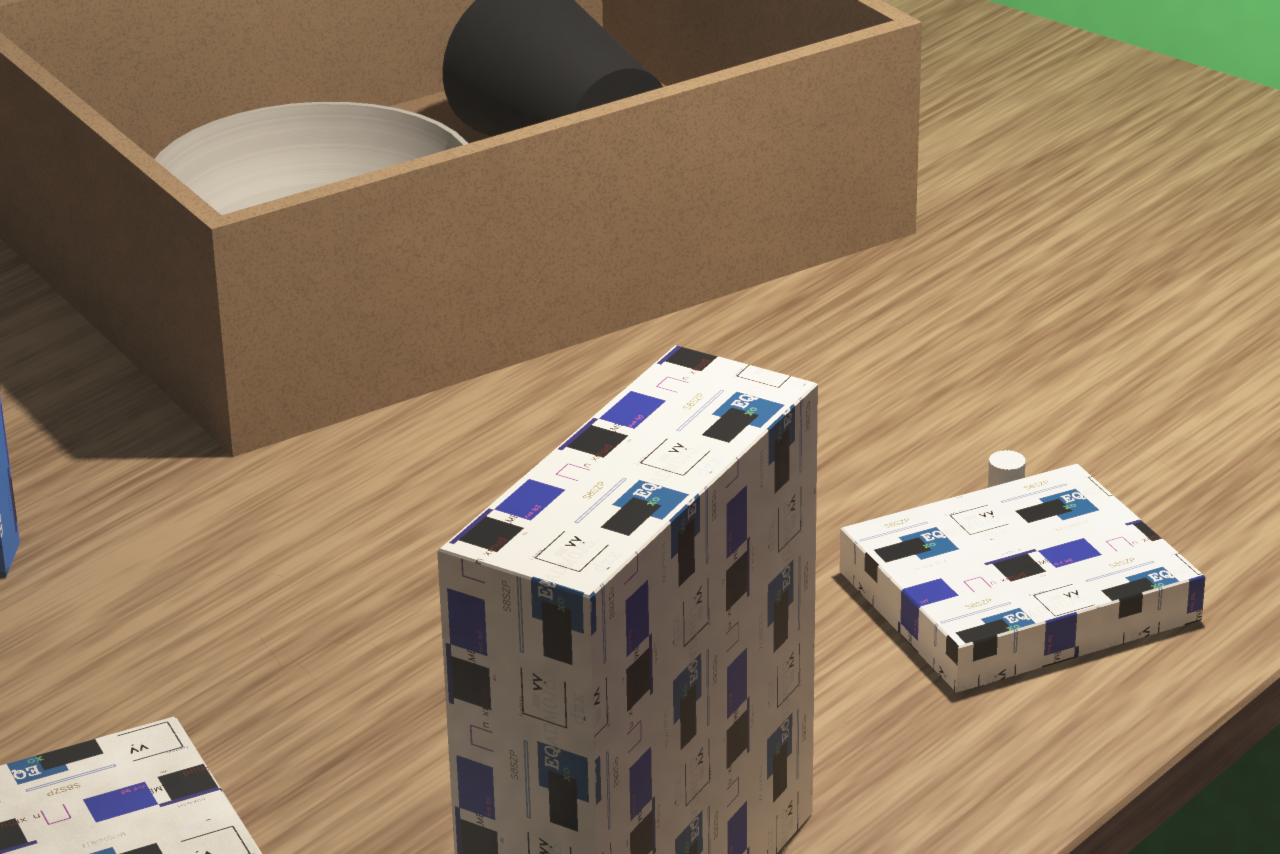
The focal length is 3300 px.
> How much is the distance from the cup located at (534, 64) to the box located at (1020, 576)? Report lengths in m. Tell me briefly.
Approximately 0.47 m.
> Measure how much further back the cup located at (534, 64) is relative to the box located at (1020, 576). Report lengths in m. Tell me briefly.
Around 0.34 m deeper.
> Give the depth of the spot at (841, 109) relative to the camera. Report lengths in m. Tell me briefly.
1.66 m or so.
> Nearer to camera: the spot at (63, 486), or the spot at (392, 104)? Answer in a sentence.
The spot at (63, 486) is closest.
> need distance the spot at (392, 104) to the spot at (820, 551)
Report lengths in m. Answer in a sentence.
My estimate is 0.52 m.
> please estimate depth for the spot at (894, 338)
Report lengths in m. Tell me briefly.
Estimated at 1.63 m.
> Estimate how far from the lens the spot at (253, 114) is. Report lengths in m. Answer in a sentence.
I'd say 1.73 m.
